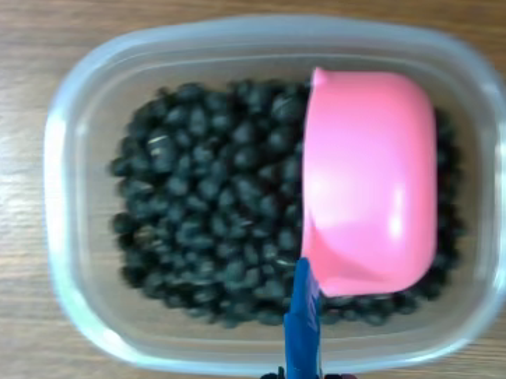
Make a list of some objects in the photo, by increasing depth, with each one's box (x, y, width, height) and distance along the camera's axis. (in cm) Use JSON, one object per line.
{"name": "black bean", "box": [233, 173, 31, 26], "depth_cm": 16.6}
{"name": "black bean", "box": [232, 145, 28, 26], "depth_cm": 16.7}
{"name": "black bean", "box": [218, 187, 20, 21], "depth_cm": 16.7}
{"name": "black bean", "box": [259, 194, 23, 24], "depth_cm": 16.7}
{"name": "black bean", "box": [210, 110, 28, 24], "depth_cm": 16.8}
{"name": "black bean", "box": [189, 105, 21, 32], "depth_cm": 16.8}
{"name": "black bean", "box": [232, 120, 27, 24], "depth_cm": 16.9}
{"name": "black bean", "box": [166, 175, 24, 21], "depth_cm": 16.9}
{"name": "black bean", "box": [267, 126, 32, 28], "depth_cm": 16.9}
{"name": "black bean", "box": [164, 105, 26, 22], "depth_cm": 16.9}
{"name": "black bean", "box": [271, 94, 35, 30], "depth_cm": 17.0}
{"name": "black bean", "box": [204, 91, 28, 21], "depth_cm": 17.0}
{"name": "black bean", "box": [215, 241, 25, 18], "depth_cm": 17.0}
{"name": "black bean", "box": [175, 83, 30, 19], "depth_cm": 17.0}
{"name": "black bean", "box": [245, 83, 30, 30], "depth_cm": 17.0}
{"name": "black bean", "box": [109, 157, 22, 21], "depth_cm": 17.2}
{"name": "black bean", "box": [110, 213, 28, 22], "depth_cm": 17.3}
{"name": "black bean", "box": [120, 266, 25, 22], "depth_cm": 17.4}

